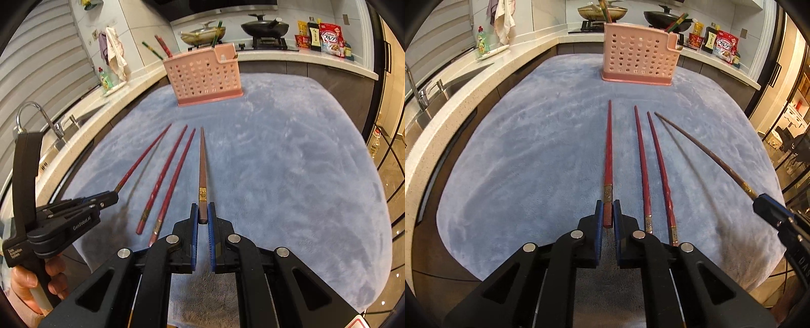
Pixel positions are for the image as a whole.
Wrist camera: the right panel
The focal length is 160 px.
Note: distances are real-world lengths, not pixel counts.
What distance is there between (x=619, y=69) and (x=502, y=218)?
0.365 meters

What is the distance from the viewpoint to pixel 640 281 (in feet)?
0.390

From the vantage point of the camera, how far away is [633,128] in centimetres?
23.9

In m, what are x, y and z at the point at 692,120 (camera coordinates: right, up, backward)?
(0.169, 0.087, -0.270)

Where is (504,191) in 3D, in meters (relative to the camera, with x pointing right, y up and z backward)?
(-0.129, -0.035, -0.162)

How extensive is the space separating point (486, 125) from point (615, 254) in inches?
12.16

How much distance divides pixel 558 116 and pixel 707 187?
25.9 centimetres

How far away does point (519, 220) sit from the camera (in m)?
0.144

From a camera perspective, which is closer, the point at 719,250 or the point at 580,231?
the point at 580,231

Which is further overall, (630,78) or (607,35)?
(630,78)

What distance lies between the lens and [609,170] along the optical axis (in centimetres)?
18.8

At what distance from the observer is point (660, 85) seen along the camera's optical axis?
345 millimetres

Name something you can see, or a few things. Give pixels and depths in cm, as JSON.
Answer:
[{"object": "red lacquered chopstick", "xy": [608, 154], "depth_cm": 20.4}, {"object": "blue-cloth tabletop", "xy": [532, 152], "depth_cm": 19.9}]

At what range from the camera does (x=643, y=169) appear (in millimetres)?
192

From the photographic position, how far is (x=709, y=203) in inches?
6.76

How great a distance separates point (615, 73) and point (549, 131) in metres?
0.218

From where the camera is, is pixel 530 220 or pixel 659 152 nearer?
pixel 530 220

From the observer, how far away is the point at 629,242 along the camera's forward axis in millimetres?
73
